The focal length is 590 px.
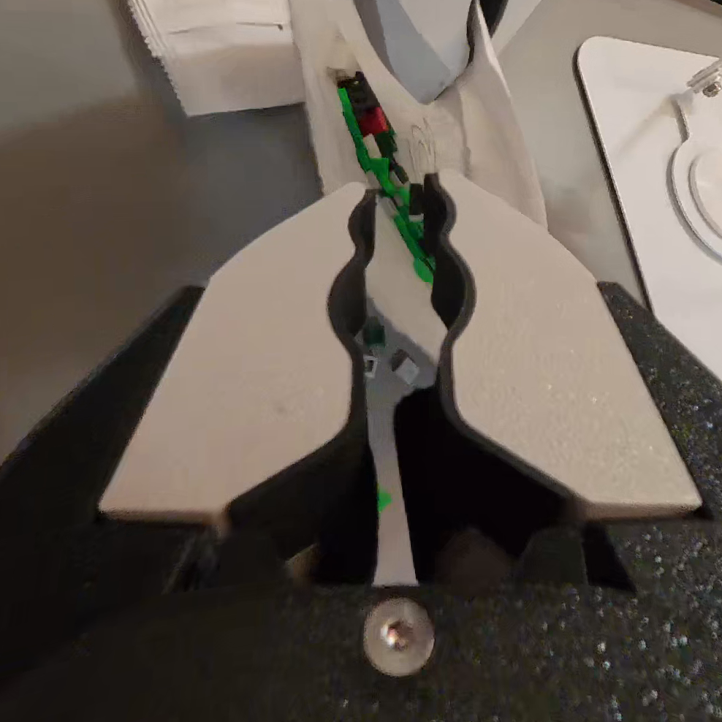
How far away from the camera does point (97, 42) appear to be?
8.68 inches

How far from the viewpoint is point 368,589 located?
59mm

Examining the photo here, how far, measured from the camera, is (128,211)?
0.217 metres

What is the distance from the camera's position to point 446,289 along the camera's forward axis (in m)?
0.103

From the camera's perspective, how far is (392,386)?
24.2cm

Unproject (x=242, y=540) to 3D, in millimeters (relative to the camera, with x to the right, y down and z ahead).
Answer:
(-12, 17, 67)

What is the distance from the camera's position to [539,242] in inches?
3.93

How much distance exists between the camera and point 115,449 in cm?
7.6

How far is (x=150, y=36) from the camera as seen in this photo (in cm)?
22.0

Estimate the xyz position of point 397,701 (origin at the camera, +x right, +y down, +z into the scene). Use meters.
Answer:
(0.003, 0.025, 0.053)

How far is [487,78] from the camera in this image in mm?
118
